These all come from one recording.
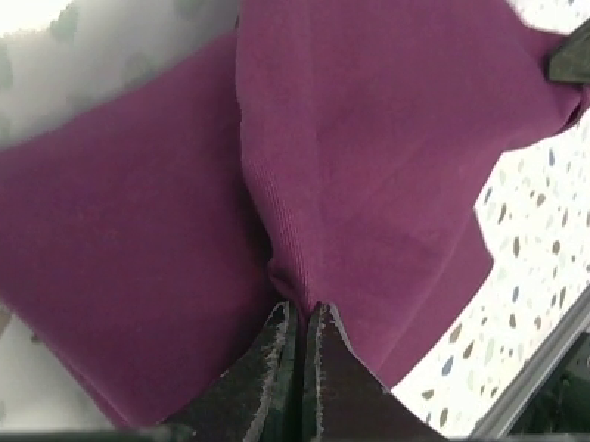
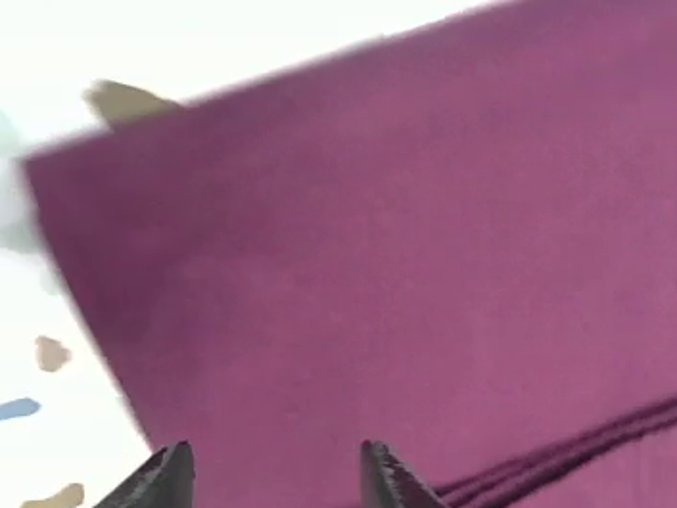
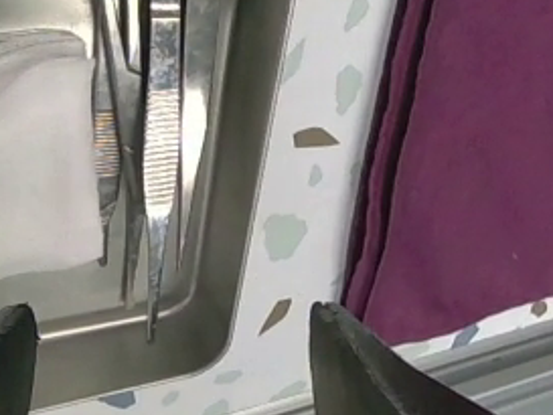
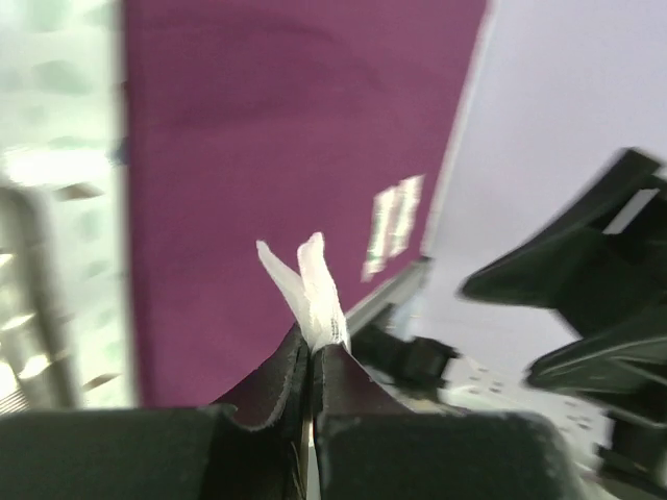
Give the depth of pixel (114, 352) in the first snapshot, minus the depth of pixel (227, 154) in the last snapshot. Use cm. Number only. -7.7
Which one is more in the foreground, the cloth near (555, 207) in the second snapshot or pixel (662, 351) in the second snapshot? cloth near (555, 207) in the second snapshot
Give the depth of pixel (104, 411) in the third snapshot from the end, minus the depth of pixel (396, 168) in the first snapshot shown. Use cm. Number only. -5.2
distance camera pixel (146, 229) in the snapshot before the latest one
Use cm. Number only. 22.4
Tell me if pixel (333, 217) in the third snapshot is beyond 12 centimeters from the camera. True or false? true
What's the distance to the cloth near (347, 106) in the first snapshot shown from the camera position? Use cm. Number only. 24.0
